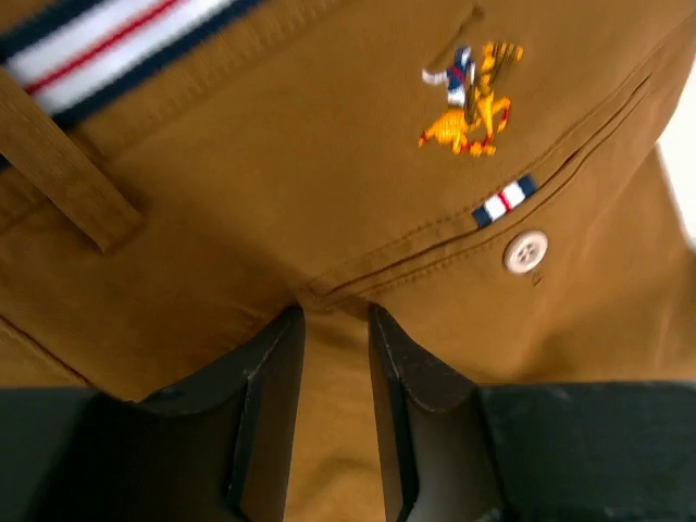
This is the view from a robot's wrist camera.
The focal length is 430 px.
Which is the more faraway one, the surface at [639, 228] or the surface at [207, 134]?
The surface at [639, 228].
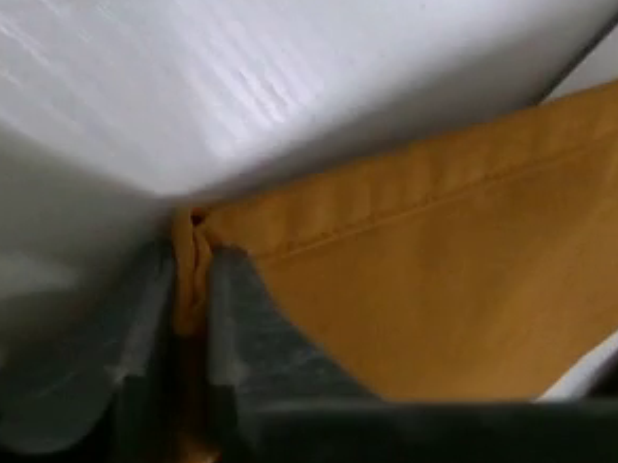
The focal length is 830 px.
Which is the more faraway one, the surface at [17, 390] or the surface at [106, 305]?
The surface at [106, 305].
